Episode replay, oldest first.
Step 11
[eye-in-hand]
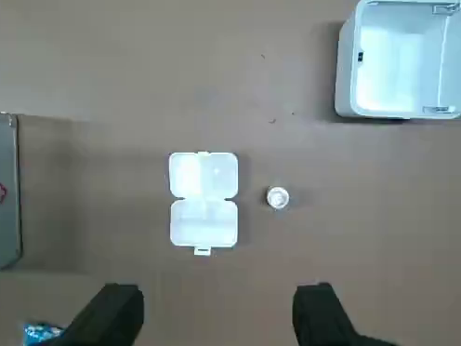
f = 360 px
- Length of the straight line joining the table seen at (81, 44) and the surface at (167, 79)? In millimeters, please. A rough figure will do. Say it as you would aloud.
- one hundred fifty millimetres
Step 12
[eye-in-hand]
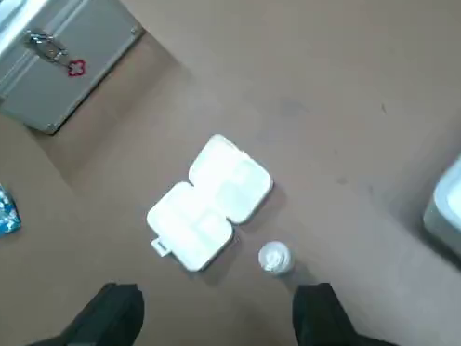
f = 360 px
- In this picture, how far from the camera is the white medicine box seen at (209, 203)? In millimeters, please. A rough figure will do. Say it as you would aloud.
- four hundred sixty-eight millimetres
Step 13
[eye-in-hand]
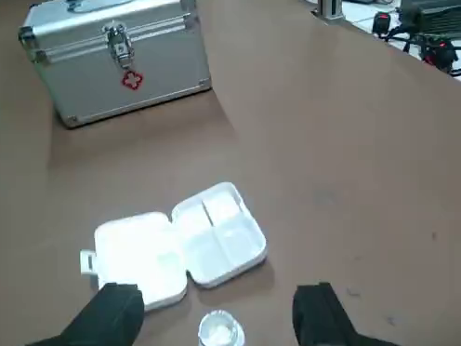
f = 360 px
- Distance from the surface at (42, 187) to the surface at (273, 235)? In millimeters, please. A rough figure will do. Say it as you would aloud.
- three hundred twenty millimetres
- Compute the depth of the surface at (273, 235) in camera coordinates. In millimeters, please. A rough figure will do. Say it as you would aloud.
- three hundred sixty-six millimetres
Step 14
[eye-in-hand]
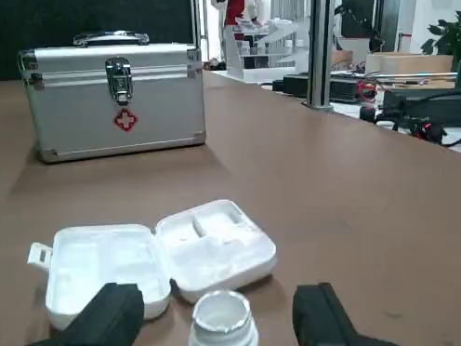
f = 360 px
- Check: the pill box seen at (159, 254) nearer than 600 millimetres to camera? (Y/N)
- Y
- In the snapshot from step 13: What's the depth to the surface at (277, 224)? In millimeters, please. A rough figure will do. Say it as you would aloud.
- three hundred seventy-five millimetres
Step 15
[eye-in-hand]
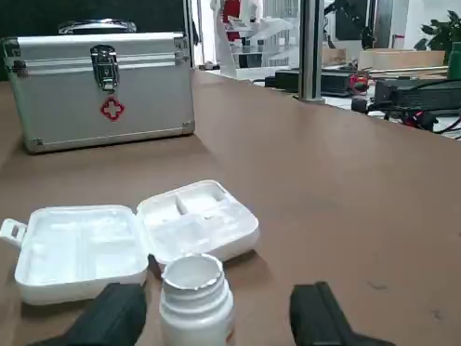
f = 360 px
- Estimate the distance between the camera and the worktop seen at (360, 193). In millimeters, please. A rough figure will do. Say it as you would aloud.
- three hundred fifty-three millimetres
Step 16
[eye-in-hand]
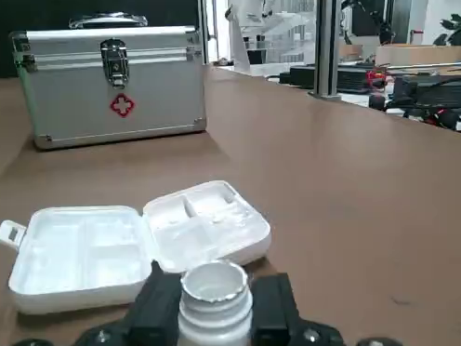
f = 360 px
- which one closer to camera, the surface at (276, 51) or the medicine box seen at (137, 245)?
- the medicine box seen at (137, 245)
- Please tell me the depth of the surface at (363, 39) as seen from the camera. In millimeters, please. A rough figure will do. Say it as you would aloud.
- five thousand one hundred seven millimetres
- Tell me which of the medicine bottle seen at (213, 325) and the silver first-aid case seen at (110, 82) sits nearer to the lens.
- the medicine bottle
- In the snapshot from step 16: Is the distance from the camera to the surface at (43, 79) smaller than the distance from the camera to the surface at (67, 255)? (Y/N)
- N
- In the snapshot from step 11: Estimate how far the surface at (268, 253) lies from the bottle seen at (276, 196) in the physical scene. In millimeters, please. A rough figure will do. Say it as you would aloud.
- one hundred sixteen millimetres
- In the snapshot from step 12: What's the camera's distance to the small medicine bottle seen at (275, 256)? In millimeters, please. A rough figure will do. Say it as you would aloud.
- three hundred eighty-one millimetres
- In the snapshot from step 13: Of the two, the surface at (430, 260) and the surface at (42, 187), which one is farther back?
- the surface at (42, 187)
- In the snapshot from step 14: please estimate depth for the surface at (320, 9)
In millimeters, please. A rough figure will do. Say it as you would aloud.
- seven hundred seventy-nine millimetres
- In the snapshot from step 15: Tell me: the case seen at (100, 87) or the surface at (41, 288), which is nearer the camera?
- the surface at (41, 288)
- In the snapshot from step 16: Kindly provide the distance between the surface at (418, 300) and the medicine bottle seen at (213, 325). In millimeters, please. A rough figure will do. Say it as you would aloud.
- one hundred forty-one millimetres
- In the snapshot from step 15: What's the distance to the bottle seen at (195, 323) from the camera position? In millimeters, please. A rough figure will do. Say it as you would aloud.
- one hundred forty-six millimetres
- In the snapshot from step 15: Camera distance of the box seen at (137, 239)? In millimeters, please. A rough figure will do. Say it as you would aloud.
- two hundred sixty-two millimetres
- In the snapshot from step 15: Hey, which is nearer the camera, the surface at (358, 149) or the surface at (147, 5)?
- the surface at (358, 149)
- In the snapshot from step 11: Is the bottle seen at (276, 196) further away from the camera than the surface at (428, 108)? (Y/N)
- Y
